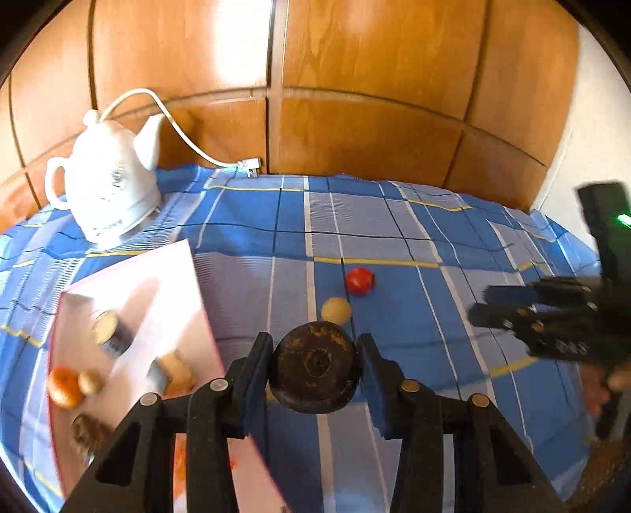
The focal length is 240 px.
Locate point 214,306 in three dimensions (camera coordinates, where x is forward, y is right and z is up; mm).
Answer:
(213, -93, -29)

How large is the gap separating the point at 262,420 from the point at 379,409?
11.6 centimetres

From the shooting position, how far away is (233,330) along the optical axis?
0.198 meters

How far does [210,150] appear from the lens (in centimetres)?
38.3

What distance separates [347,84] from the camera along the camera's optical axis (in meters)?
0.315

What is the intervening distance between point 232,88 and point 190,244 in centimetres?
28.1

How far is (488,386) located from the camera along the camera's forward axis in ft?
0.581

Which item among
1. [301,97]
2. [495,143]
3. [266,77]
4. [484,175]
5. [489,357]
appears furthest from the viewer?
[484,175]

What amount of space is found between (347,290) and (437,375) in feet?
0.417

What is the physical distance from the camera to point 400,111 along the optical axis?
35.2 centimetres

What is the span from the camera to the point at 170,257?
227 mm

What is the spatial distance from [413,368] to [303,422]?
10.9cm

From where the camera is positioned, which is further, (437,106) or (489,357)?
(437,106)

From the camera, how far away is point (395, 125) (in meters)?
0.373

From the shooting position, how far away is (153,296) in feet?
0.692

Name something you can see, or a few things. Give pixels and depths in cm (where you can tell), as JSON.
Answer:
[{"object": "dark round fruit", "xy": [316, 367], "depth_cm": 10.0}, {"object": "pink box", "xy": [189, 276]}, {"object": "white kettle", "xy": [107, 190]}, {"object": "red fruit", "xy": [360, 280], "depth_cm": 23.8}, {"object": "yellow fruit", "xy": [336, 311], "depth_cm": 21.1}, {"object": "cloth", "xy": [414, 221], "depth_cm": 35.1}]

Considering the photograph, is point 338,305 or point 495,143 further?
point 495,143

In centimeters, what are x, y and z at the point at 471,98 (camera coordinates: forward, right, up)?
(31.0, 31.9, 35.6)
